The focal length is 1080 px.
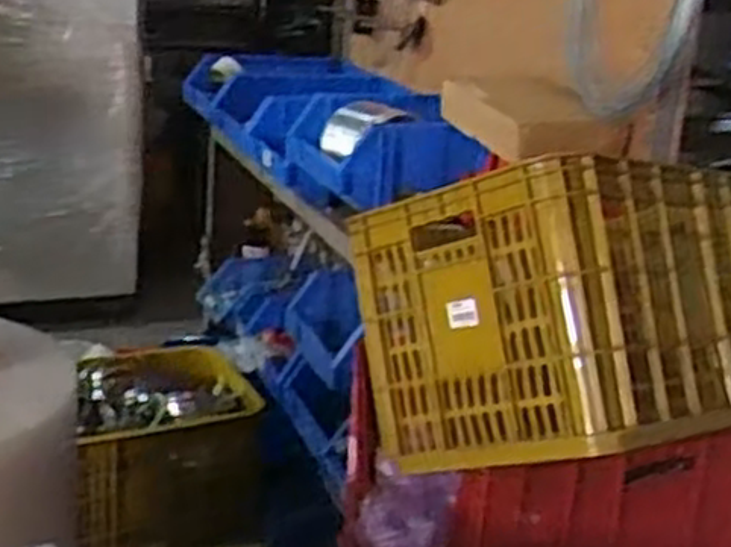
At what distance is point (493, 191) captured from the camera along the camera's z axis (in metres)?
1.230

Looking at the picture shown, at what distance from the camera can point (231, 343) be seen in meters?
2.617

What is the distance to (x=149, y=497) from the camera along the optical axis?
221.2 cm

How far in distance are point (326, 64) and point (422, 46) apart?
42.4cm

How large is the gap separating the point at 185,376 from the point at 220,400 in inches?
4.22

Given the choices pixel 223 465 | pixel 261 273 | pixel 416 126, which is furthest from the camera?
pixel 261 273

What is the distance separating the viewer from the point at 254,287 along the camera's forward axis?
9.207ft

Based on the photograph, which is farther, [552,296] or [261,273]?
[261,273]

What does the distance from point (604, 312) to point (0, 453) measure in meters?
0.762

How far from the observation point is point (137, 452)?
87.10 inches

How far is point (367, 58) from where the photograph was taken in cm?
282.1

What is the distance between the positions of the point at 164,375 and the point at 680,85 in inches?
53.22

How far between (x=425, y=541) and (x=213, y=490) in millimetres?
949

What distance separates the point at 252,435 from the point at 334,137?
0.659 meters

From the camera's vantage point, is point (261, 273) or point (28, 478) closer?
point (28, 478)

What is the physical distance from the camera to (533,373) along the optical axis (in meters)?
1.216

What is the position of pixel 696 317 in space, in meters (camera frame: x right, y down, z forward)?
(0.408, 0.054, 1.320)

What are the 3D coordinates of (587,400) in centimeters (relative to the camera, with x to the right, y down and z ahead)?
(24.1, 13.8, 116.9)

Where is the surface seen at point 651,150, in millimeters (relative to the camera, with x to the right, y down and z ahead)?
(474, -204, 1775)

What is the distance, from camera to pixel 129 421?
2224 millimetres

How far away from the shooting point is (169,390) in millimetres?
2463

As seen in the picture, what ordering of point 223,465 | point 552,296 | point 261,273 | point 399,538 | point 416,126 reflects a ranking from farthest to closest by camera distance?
point 261,273 → point 223,465 → point 416,126 → point 399,538 → point 552,296
